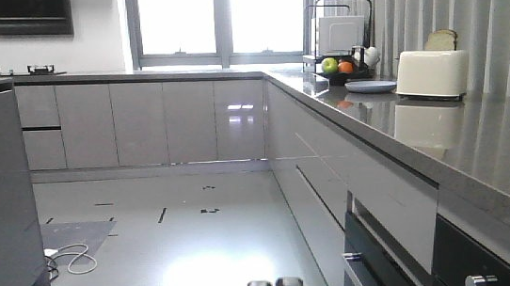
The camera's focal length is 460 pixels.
### is the toaster at pixel 428,73 thinner than 11 in across
A: No B: Yes
B: Yes

### How far back from the lens is the toaster at pixel 428,73?
A: 61.6 in B: 97.2 in
A: 61.6 in

### Tell me how far into the scene the oven knob at pixel 476,284 sits, measured from the camera.
A: 19.7 in B: 27.9 in
B: 27.9 in

